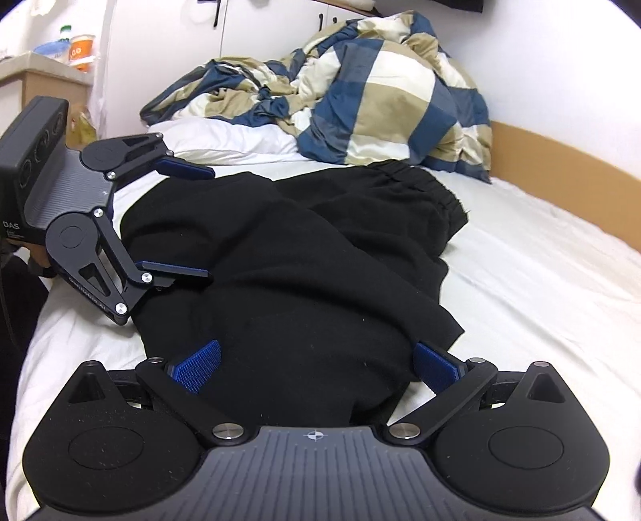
**Question:** Distance of the spot at column 503, row 58 from the lens in metres? A rough figure will do.
**Answer:** 0.77 m.

**Question:** Distance of the spot at column 319, row 68 from the lens in metres? A rough figure will do.
**Answer:** 0.79 m.

**Question:** Distance of the spot at column 385, row 223 from the lens in metres? A rough figure will do.
**Answer:** 0.25 m.

